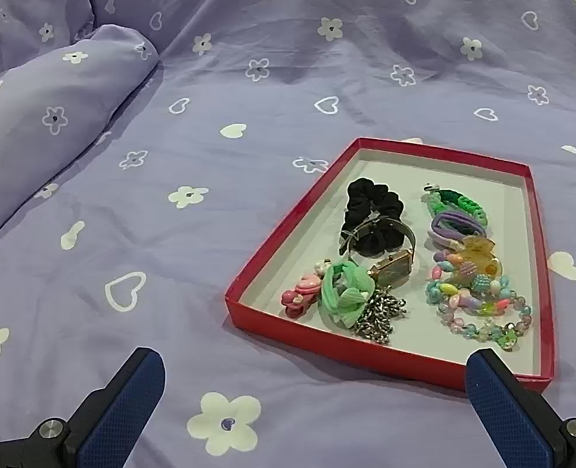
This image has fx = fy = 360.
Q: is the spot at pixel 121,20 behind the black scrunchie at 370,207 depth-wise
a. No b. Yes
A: b
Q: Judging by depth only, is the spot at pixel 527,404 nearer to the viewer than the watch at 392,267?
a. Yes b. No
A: a
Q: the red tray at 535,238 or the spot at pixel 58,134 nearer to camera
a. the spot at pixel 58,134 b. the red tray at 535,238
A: b
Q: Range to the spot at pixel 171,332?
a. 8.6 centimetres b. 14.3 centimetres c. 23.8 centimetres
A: c
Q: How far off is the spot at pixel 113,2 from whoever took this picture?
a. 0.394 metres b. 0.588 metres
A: b
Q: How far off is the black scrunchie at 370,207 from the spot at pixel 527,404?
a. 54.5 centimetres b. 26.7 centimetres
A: b
